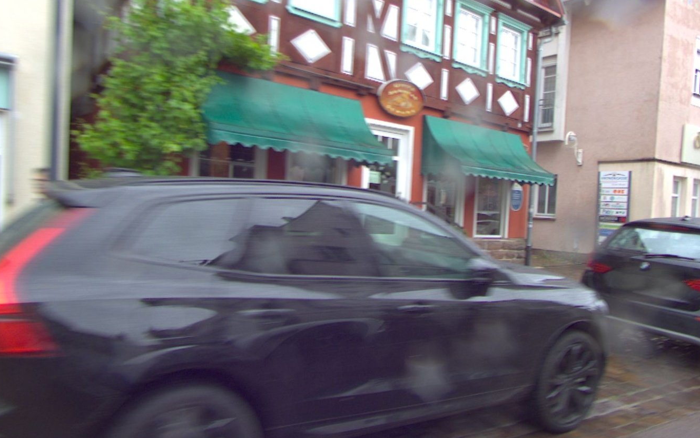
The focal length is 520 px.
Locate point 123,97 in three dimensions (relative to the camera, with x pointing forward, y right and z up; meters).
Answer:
(6.62, -2.95, 1.51)

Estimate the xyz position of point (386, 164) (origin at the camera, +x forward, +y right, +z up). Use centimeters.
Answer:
(897, 62, 91)

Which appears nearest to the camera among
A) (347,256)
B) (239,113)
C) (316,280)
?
(316,280)

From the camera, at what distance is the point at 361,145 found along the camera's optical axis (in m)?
9.79

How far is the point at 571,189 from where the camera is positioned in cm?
1559

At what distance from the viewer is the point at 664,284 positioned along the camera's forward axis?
5614 millimetres

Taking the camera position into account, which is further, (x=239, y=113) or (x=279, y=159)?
(x=279, y=159)

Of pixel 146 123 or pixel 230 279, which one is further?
pixel 146 123

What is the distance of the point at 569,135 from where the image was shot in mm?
15170

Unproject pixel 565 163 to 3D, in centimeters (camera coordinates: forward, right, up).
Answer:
(1572, 636, 158)

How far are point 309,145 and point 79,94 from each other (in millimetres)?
5110

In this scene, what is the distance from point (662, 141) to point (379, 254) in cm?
1420

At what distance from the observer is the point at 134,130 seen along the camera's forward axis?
21.5 ft

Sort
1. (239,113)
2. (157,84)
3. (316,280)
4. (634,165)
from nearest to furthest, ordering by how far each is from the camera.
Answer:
1. (316,280)
2. (157,84)
3. (239,113)
4. (634,165)

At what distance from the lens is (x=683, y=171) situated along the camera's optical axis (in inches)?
592

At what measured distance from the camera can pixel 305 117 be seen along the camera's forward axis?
8.15 m

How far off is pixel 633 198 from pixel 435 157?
7.26 meters

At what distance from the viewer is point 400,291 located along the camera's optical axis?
2.85 meters

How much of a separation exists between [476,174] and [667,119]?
21.2 feet

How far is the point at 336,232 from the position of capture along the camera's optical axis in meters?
2.92

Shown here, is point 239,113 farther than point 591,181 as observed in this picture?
No

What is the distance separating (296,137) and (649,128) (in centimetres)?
1093

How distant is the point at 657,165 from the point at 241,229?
47.6ft
